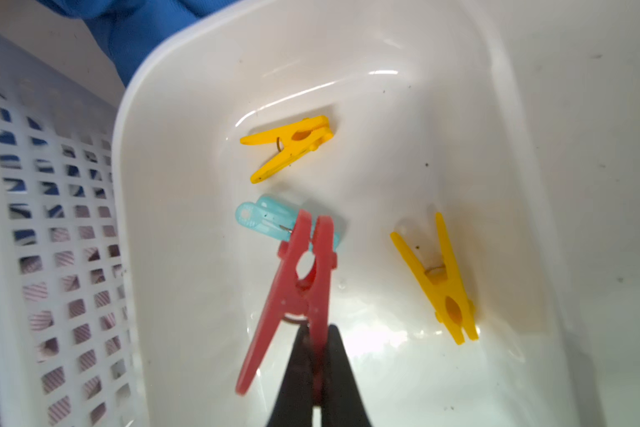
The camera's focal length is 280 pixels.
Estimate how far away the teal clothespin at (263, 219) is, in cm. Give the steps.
True size: about 2.0 cm
Endpoints: (259, 232), (272, 199)
Apparent size = sqrt((272 - 259)^2 + (232 - 199)^2) = 35 px
Distance from the camera = focal length * true size / apparent size = 280 * 2.0 / 35 = 16.0 cm
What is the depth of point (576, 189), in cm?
12.5
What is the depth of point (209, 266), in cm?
16.2
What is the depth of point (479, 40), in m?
0.090
